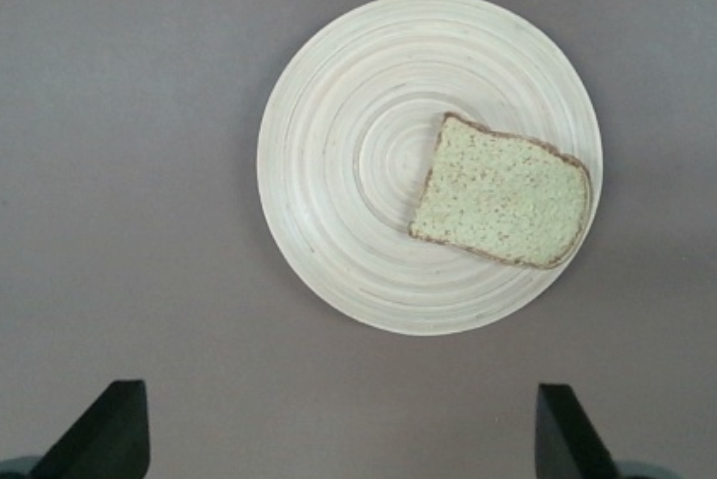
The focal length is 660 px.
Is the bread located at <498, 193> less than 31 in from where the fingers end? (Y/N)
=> Y
